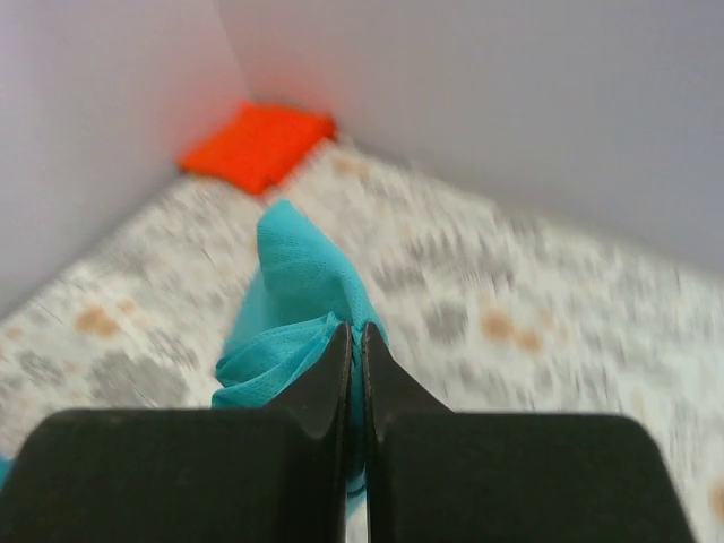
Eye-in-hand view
camera distance pixel (120, 84) minus pixel (658, 213):
162 mm
depth of pixel (593, 372):
511 mm
pixel (689, 326) distance from lens:
532 mm
pixel (299, 135) vs pixel (558, 220) depth delta:
206 mm
depth to pixel (290, 74):
783 mm
